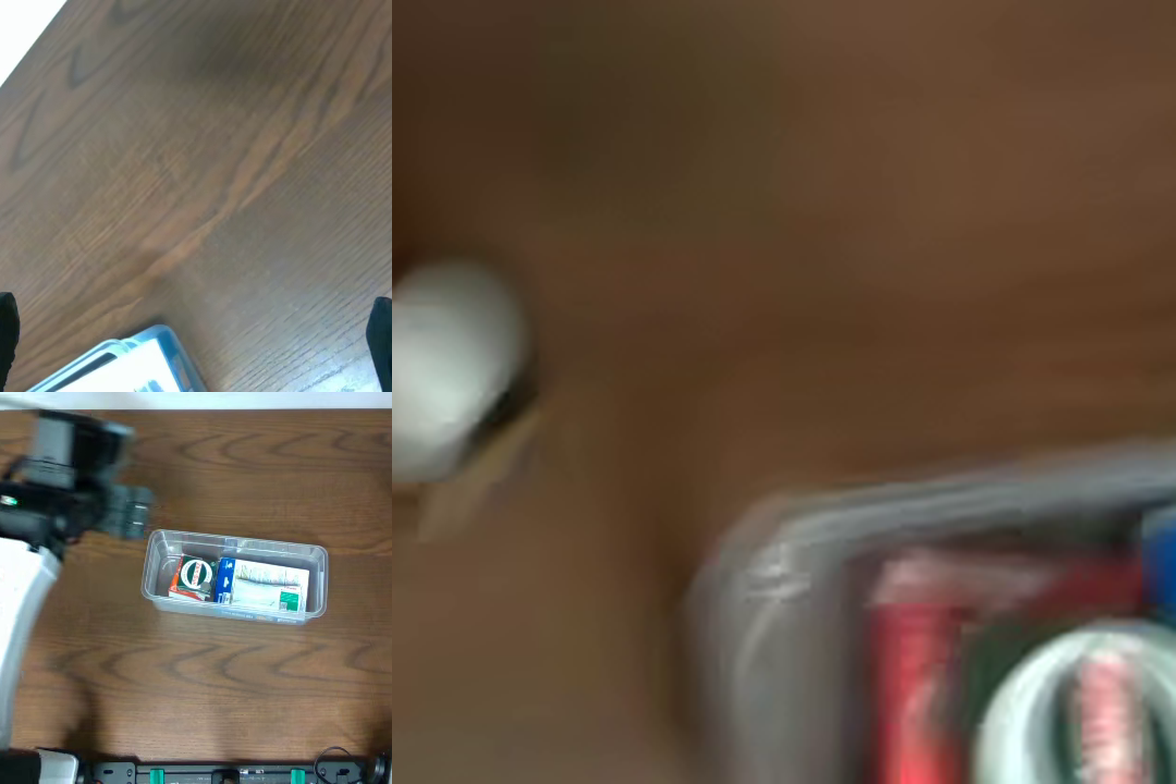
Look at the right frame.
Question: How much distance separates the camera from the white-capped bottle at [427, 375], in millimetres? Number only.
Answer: 246

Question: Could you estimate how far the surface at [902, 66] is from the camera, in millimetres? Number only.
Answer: 403

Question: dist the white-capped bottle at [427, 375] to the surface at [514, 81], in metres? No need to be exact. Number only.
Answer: 0.17

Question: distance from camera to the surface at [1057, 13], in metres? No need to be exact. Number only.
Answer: 0.42

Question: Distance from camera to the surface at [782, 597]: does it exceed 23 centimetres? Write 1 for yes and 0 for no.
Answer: 1

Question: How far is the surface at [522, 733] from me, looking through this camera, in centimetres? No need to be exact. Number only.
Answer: 34

